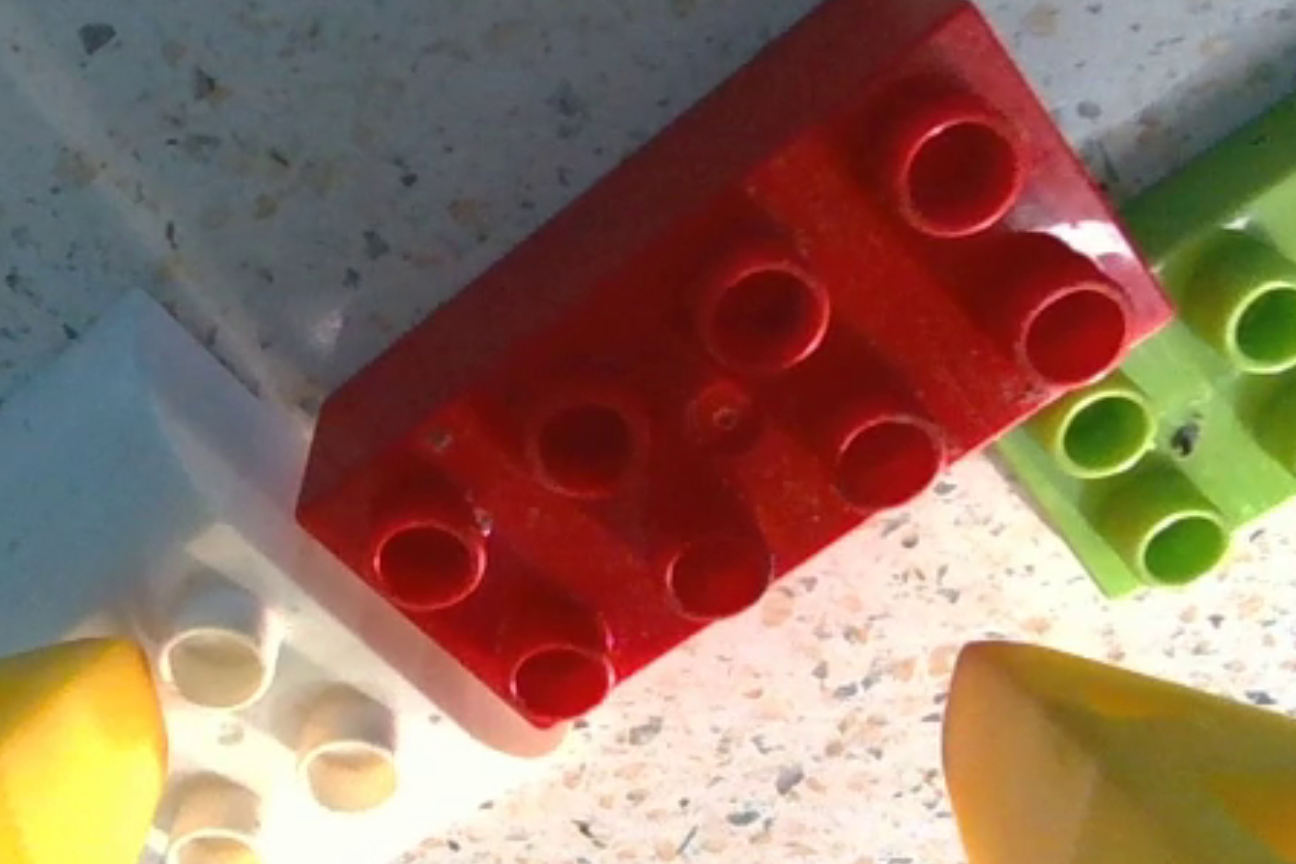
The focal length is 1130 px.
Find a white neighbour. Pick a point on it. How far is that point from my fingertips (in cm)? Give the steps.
Where the fingertips would meet: pixel (542, 699), depth ≈ 9.3 cm
White neighbour: pixel (137, 592), depth ≈ 9.2 cm
Ahead = object depth - fingertip depth = 9.2 - 9.3 = -0.1 cm
Right of the fingertips ≈ -3.3 cm
Down from the fingertips ≈ -0.9 cm
Straight-line distance = sqrt(ahead^2 + right^2 + down^2) = sqrt((-0.1)^2 + (-3.3)^2 + (-0.9)^2) = 3.4 cm
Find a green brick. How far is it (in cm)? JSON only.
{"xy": [1268, 360], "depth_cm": 9.3}
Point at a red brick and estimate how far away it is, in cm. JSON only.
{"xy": [717, 389], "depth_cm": 8.7}
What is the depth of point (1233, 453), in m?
0.10
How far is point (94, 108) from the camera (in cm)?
9.5
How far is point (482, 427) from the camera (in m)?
0.09
